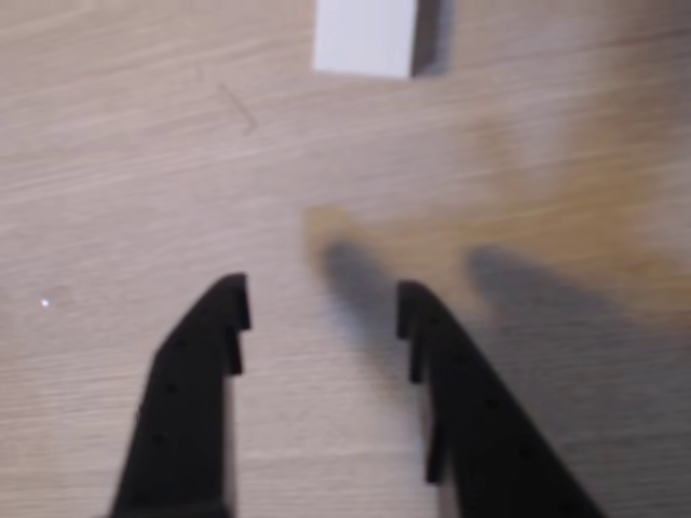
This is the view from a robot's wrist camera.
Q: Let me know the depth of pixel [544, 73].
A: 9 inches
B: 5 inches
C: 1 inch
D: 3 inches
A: B
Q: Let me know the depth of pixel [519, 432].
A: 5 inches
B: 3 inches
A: B
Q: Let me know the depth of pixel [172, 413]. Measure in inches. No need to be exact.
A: 3 inches
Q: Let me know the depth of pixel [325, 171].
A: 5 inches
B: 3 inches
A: A
